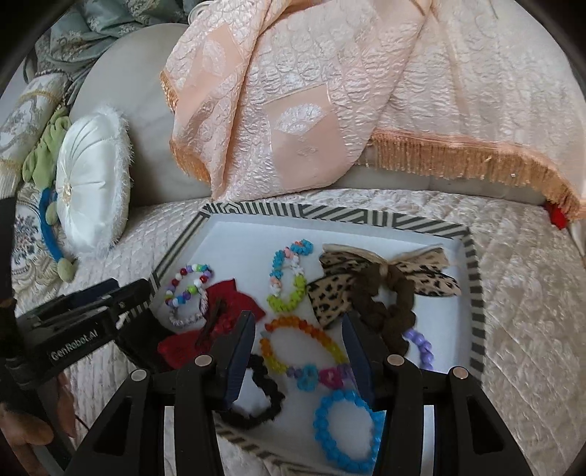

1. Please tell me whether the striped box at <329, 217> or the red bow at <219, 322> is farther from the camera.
the striped box
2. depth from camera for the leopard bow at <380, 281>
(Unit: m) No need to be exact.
0.18 metres
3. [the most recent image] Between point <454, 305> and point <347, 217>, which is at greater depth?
point <347, 217>
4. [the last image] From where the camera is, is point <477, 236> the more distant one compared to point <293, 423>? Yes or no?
yes
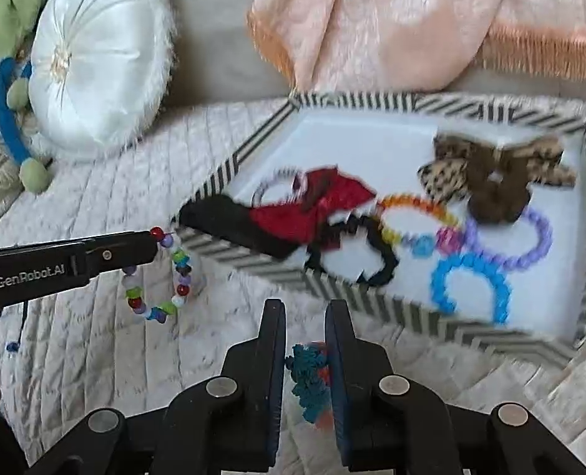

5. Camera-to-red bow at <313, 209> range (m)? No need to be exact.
0.30 metres
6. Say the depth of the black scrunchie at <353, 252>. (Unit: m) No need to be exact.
0.29 metres
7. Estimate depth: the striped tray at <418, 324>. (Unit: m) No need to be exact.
0.22 metres
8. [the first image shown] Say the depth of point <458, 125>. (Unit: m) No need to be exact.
0.18 metres
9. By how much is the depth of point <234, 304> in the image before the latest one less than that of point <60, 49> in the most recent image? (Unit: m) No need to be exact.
0.32 metres
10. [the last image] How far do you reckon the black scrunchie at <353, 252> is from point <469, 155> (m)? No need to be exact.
0.13 metres
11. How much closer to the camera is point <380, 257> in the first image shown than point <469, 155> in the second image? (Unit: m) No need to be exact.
0.11 metres
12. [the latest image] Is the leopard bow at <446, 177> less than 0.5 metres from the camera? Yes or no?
yes
